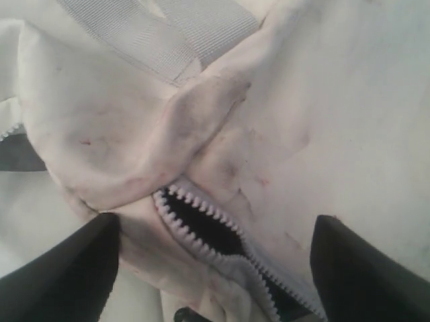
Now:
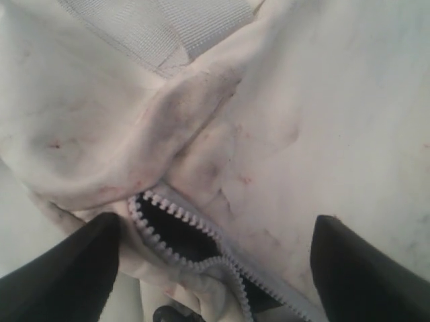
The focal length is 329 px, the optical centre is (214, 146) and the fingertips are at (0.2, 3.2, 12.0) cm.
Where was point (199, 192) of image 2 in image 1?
[220, 190]
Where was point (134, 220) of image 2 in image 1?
[161, 214]
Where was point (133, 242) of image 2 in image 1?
[160, 240]
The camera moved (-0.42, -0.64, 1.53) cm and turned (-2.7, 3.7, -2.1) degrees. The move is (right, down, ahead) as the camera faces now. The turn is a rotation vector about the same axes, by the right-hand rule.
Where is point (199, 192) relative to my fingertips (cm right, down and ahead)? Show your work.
Same point in image 1: (220, 190)
Lens distortion: small
Without the rotation = (220, 190) rotated by (2.7, -3.7, 2.1) degrees = (197, 174)
Shift in y = 174 - 192 = -18 px
Pixels from centre = 174 - 146 = 28 px
Depth = (focal length × move down - pixels from centre × move ahead) / shift = (329 × (-0.64) - 28 × 1.53) / (-18) = (-210.56 - 42.84) / (-18) = -253.4 / (-18) = 14.1 cm
Right of the camera = (x - centre x) × depth / focal length = (199 - 214) × 14.1 / 329 = -0.6 cm
Down from the camera = (y - centre y) × depth / focal length = (192 - 146) × 14.1 / 329 = 2.0 cm
From the fingertips = (right, down, depth) - fingertips = (-0.6, 2.0, 14.1) - (0.2, 3.2, 12.0) = (-0.8, -1.2, 2.1) cm
If I closed now, would that point be between the fingertips? no
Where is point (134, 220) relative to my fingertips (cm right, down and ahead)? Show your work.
Same point in image 1: (161, 214)
Lens distortion: small
Without the rotation = (161, 214) rotated by (2.7, -3.7, 2.1) degrees = (137, 196)
Shift in y = 196 - 220 = -24 px
Pixels from centre = 196 - 146 = 50 px
Depth = (focal length × move down - pixels from centre × move ahead) / shift = (329 × (-0.64) - 50 × 1.53) / (-24) = (-210.56 - 76.5) / (-24) = -287.06 / (-24) = 12.0 cm
Right of the camera = (x - centre x) × depth / focal length = (134 - 214) × 12.0 / 329 = -2.9 cm
Down from the camera = (y - centre y) × depth / focal length = (220 - 146) × 12.0 / 329 = 2.7 cm
From the fingertips = (right, down, depth) - fingertips = (-2.9, 2.7, 12.0) - (0.2, 3.2, 12.0) = (-3.1, -0.5, 0.0) cm
If I closed now, would that point be between the fingertips? maybe
